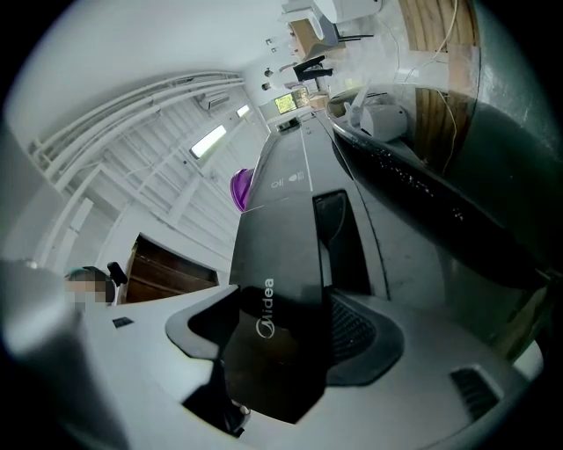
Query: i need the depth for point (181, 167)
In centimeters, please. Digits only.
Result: 170.9
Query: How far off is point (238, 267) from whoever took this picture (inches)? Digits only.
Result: 4.7
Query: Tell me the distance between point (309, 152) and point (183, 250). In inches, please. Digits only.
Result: 69.4
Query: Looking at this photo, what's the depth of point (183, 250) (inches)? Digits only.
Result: 54.1
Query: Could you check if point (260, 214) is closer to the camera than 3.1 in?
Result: No
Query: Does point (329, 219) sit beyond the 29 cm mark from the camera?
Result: No
